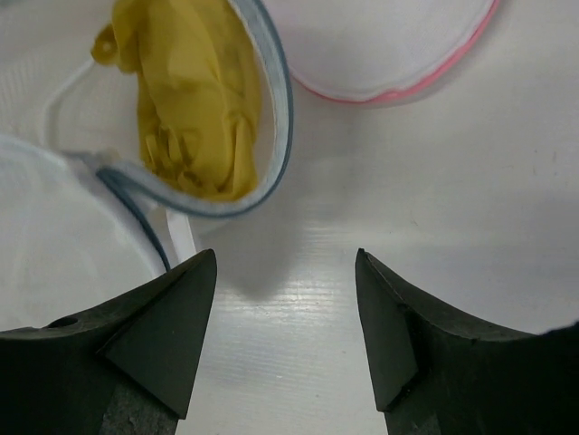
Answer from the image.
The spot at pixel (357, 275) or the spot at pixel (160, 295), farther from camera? the spot at pixel (357, 275)
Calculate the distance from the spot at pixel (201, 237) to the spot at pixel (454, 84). around 216mm
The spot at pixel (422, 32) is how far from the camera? around 224mm
